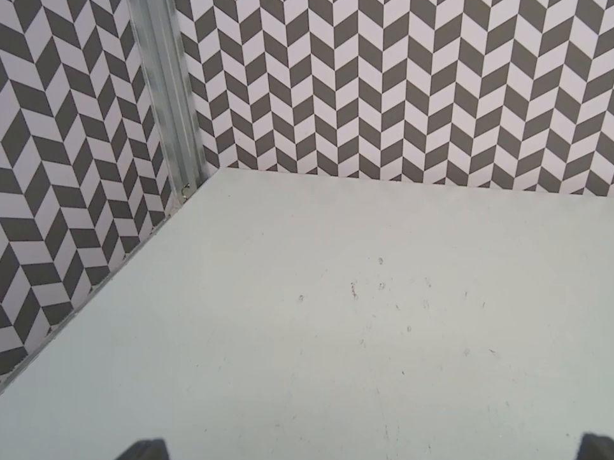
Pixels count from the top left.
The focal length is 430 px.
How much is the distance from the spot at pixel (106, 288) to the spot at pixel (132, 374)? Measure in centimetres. 9.3 cm
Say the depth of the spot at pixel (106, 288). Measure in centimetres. 36.1 cm
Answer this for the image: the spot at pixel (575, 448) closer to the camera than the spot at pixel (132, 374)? yes
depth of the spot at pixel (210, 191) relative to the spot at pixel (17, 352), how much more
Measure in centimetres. 10.9 cm
